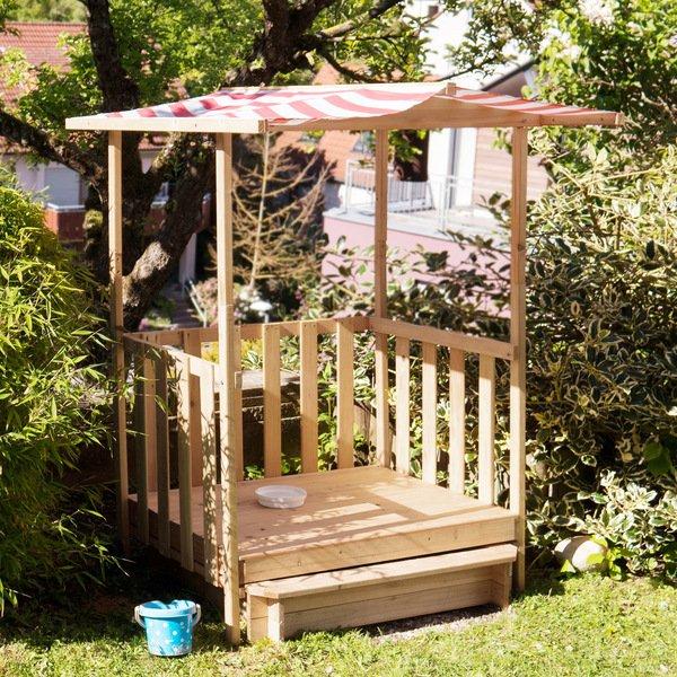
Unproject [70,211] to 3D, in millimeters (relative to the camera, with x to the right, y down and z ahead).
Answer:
(-5660, -2681, 25359)

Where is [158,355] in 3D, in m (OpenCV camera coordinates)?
(-0.81, 0.08, 5.39)

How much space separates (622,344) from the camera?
19.6 ft

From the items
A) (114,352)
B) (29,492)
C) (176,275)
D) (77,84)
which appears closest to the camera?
(29,492)

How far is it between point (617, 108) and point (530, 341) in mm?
2602

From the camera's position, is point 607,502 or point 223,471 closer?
point 223,471

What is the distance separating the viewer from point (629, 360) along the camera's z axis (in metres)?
5.75

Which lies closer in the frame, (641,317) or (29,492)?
(29,492)

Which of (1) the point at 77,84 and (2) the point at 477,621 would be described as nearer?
(2) the point at 477,621

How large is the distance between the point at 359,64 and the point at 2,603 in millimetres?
6549

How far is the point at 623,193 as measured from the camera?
646 centimetres

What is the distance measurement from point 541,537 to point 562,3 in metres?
3.64

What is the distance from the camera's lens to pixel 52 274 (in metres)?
4.74

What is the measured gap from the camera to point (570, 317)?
19.9 ft

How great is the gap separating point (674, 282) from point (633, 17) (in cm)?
267

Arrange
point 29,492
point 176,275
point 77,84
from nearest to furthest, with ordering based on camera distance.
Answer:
point 29,492 → point 77,84 → point 176,275

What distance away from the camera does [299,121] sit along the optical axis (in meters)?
4.31

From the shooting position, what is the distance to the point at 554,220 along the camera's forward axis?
6.58m

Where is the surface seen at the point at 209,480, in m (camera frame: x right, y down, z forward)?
(-0.53, 0.58, 4.94)

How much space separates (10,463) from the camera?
451 centimetres

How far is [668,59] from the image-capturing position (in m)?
7.77

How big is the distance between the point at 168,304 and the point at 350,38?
979 centimetres

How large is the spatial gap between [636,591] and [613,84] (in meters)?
3.85
